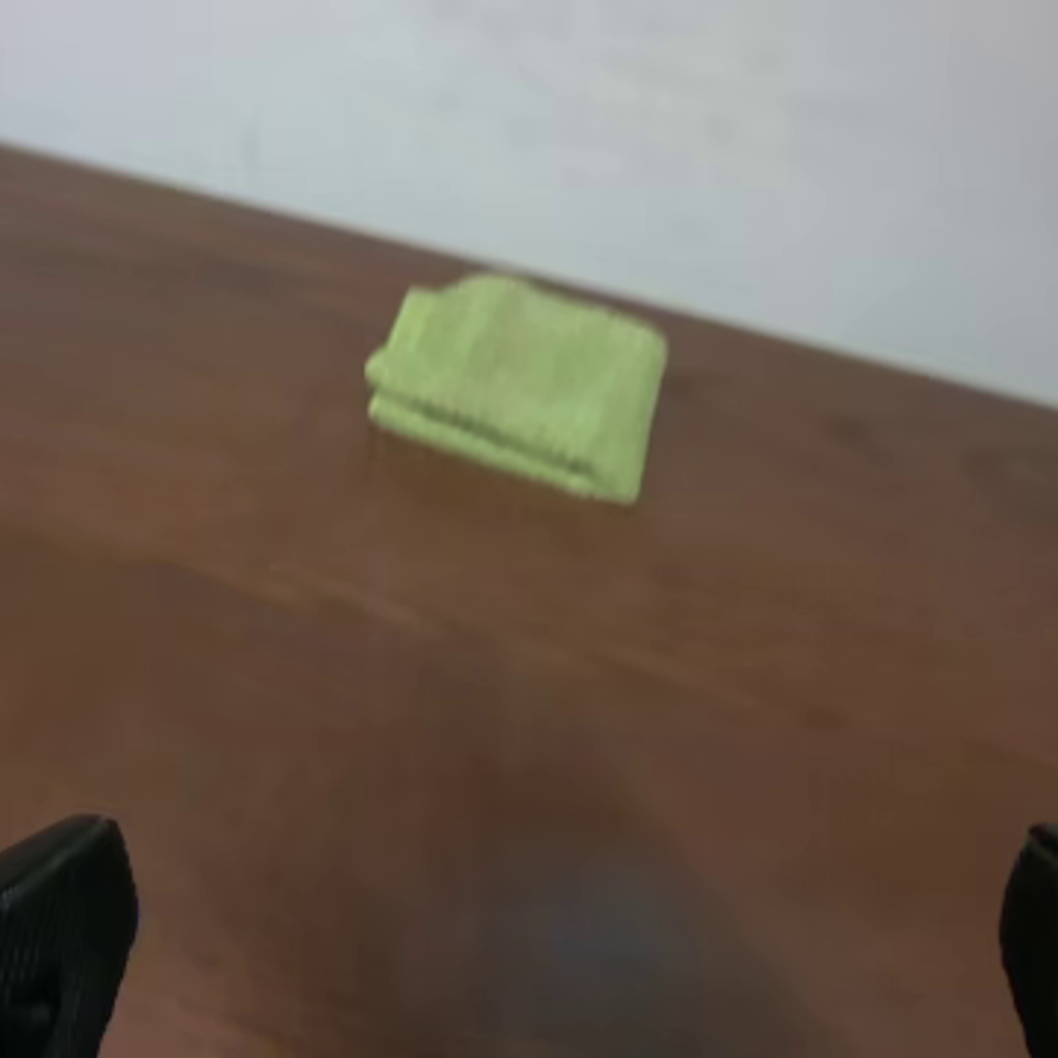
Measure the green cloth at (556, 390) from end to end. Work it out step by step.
Real span ≈ 15.7 cm
Opposite edges: (391, 334), (649, 422)
Apparent span = sqrt((649 - 391)^2 + (422 - 334)^2) = 273 px
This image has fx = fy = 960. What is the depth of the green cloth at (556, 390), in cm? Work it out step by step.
Depth = focal length * real span / apparent span = 960 * 15.7 / 273 = 55.2 cm
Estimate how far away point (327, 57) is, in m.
0.64
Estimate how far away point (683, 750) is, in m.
0.40
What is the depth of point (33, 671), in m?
0.37
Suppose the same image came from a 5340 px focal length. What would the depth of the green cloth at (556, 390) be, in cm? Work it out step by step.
Depth = focal length * real span / apparent span = 5340 * 15.7 / 273 = 307.1 cm
